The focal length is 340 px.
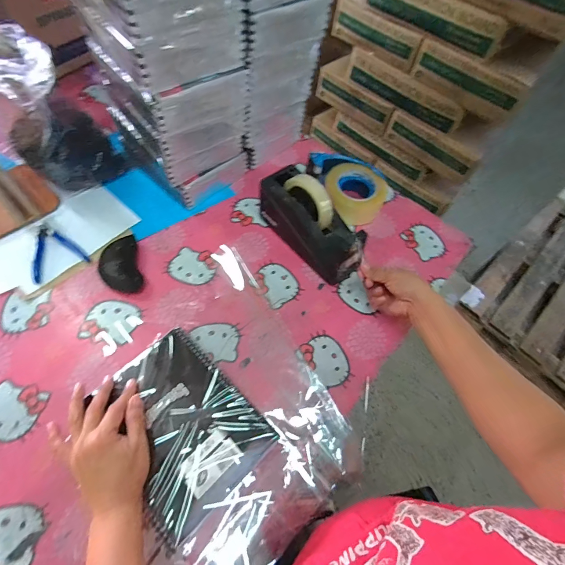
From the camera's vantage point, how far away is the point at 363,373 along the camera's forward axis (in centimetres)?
50.6

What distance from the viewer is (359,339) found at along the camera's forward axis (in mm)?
536

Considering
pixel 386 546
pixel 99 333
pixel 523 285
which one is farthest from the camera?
pixel 523 285

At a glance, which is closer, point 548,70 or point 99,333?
point 99,333

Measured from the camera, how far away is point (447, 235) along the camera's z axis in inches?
25.82

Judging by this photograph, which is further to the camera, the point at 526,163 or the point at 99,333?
the point at 526,163

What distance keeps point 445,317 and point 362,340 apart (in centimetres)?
13.7

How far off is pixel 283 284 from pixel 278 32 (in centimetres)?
38.3

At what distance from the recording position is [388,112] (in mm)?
1460

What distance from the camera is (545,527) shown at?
20.3 cm

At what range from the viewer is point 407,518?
0.893ft

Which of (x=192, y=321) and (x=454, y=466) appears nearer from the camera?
(x=192, y=321)

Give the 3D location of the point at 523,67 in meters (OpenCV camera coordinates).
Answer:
(0.748, -0.669, 1.044)

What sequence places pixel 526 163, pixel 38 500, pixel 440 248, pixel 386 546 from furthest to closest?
pixel 526 163
pixel 440 248
pixel 38 500
pixel 386 546

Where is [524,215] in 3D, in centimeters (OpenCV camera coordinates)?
(90.8, -25.1, 126.1)

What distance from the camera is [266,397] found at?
1.601 ft

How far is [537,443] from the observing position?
13.26 inches

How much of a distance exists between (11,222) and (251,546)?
0.61 m

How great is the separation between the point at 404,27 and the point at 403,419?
4.687ft

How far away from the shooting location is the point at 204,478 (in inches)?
14.88

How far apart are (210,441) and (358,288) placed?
0.33 metres

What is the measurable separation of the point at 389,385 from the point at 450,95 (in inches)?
44.59

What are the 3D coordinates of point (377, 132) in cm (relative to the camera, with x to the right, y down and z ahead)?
(43.8, -69.2, 155.7)
